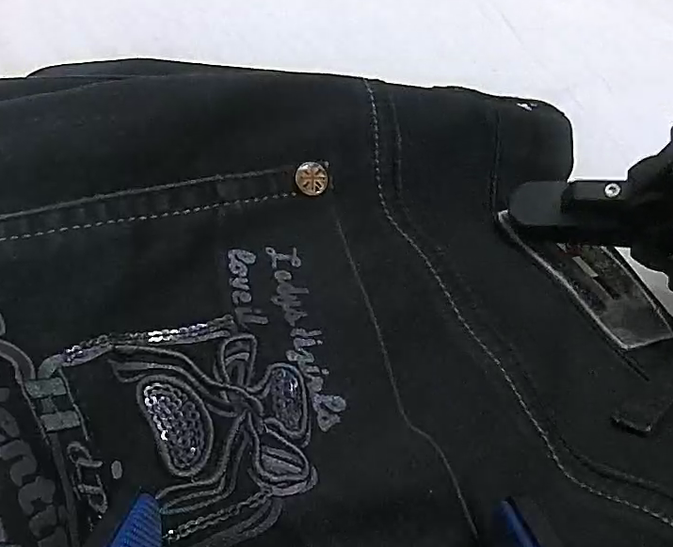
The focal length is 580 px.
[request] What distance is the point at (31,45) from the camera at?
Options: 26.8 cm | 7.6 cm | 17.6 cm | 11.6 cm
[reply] 26.8 cm
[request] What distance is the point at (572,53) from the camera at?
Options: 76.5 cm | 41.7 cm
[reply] 41.7 cm
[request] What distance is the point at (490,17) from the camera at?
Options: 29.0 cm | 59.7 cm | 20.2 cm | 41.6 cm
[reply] 41.6 cm
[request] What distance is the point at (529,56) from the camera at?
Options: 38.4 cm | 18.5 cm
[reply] 38.4 cm
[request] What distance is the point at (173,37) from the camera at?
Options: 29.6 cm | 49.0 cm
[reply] 29.6 cm
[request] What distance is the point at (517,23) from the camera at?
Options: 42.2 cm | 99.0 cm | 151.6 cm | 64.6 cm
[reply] 42.2 cm
